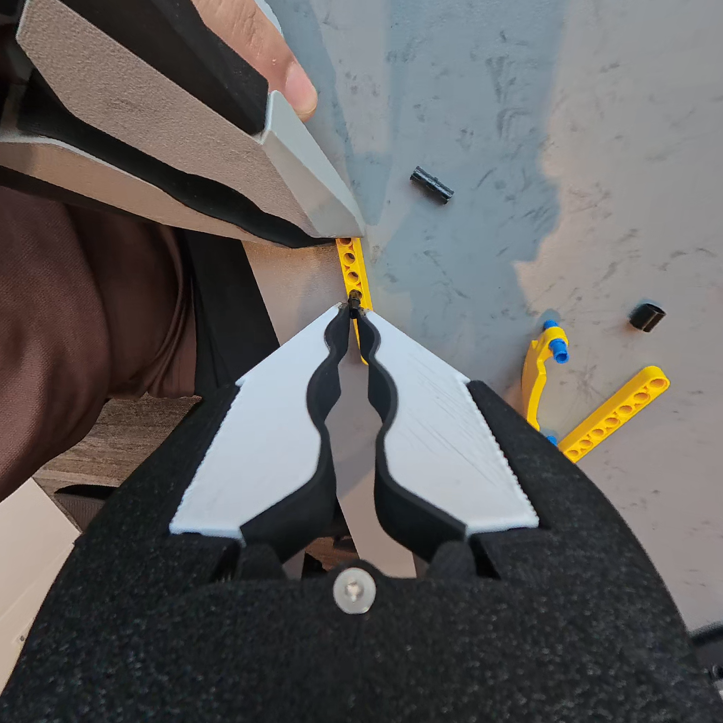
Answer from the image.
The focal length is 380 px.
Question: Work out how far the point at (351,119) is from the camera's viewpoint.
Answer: 12.9 centimetres

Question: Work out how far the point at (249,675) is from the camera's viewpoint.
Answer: 4.5 centimetres

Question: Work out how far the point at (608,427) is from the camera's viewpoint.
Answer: 16.6 centimetres

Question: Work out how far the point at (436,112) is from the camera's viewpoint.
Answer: 12.1 centimetres

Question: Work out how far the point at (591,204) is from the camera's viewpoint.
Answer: 12.6 centimetres

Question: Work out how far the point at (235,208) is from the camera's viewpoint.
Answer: 12.0 centimetres

